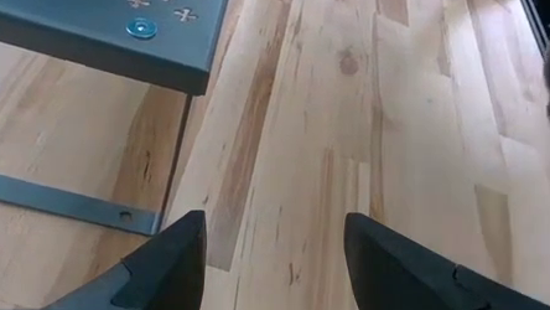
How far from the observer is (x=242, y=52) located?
1.125 feet

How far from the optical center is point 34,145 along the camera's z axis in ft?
0.77

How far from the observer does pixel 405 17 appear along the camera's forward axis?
46.5 cm

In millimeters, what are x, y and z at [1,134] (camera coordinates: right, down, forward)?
(-167, -12, 232)

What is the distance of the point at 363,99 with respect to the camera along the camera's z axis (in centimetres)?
36.1

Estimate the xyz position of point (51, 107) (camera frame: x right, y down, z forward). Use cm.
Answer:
(-14.7, -3.1, 25.4)

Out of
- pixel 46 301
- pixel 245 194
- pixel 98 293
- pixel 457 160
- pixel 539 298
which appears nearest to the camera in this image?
pixel 98 293

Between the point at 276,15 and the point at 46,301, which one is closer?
the point at 46,301

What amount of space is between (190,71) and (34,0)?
51 mm

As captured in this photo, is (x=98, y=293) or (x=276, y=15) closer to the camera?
(x=98, y=293)

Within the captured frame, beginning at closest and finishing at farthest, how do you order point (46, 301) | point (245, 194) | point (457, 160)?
point (46, 301), point (245, 194), point (457, 160)

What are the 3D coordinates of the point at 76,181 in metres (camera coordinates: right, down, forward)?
(-0.120, 0.016, 0.232)

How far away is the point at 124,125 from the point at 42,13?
0.16 metres

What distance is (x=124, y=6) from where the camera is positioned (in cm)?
12.7

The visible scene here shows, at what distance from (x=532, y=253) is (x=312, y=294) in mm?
195

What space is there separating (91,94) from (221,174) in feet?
0.35

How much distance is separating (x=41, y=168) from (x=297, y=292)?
17.1 centimetres

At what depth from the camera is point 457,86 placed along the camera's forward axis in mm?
422

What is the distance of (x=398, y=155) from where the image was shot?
336 millimetres

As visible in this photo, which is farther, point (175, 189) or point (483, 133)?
point (483, 133)

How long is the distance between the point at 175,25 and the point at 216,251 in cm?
14.8

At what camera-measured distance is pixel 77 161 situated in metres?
0.24

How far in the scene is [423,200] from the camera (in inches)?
12.49
